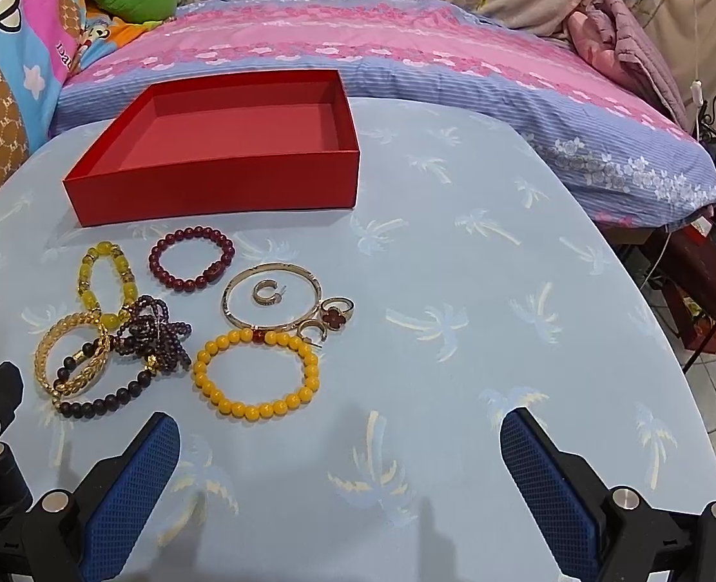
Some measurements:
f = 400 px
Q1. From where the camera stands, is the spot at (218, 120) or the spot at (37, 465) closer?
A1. The spot at (37, 465)

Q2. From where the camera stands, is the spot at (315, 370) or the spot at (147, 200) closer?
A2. The spot at (315, 370)

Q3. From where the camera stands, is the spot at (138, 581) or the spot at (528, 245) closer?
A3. The spot at (138, 581)

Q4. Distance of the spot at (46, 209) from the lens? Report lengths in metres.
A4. 0.305m

